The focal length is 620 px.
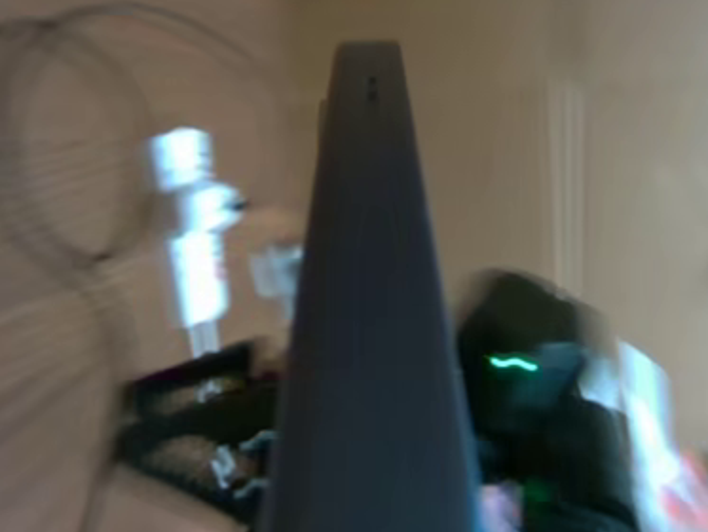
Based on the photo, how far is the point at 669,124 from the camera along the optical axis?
874 millimetres

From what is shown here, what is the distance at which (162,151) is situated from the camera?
704 mm

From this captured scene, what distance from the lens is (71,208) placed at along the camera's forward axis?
0.56m

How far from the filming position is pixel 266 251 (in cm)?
98.4

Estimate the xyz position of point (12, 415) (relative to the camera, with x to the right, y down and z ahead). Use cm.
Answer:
(-25.9, 11.2, 48.0)

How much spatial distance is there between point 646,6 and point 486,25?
0.22 m

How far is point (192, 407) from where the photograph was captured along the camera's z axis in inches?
11.78

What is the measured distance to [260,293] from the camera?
95.0 centimetres

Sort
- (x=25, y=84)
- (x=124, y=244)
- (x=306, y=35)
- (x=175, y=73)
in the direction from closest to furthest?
(x=25, y=84) < (x=124, y=244) < (x=175, y=73) < (x=306, y=35)

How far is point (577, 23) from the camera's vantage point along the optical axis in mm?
864

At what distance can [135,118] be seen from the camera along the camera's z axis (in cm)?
65.7

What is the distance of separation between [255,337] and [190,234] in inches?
7.73

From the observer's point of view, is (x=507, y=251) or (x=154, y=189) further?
(x=507, y=251)

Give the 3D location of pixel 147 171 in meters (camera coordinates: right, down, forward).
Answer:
(-0.224, -0.102, 0.672)

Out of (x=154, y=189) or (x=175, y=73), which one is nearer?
(x=154, y=189)

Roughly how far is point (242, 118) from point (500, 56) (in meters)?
0.40

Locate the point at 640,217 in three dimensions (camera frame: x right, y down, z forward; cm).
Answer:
(43.7, -7.4, 91.8)

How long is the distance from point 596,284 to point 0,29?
2.761 feet

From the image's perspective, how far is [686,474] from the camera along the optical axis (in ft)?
3.32

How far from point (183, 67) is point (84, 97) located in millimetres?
208

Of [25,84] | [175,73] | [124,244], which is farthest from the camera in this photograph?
[175,73]

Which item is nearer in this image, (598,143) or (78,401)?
(78,401)

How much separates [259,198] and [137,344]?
0.39 m
